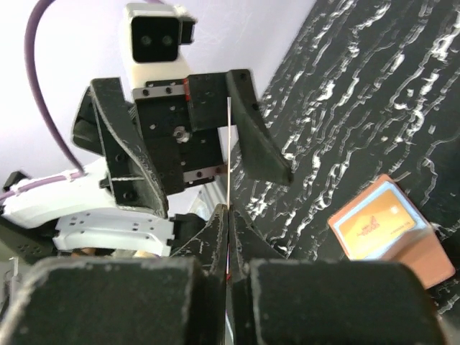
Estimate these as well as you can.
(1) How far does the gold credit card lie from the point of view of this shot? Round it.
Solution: 34 cm
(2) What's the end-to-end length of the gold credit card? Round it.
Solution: 9 cm
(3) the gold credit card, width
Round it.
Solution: 5 cm
